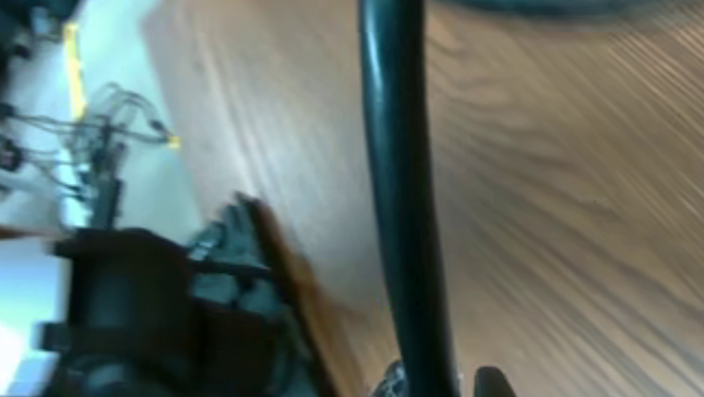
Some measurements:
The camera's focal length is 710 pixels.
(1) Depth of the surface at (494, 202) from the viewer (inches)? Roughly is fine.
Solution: approximately 17 inches
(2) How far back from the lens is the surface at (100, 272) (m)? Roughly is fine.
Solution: approximately 0.38 meters
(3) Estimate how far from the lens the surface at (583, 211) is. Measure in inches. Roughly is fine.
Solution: approximately 15 inches
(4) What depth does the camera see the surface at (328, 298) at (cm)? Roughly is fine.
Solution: approximately 49 centimeters
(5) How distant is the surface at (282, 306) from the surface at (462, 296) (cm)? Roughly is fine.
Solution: approximately 13 centimeters
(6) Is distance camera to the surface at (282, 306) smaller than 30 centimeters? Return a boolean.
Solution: false
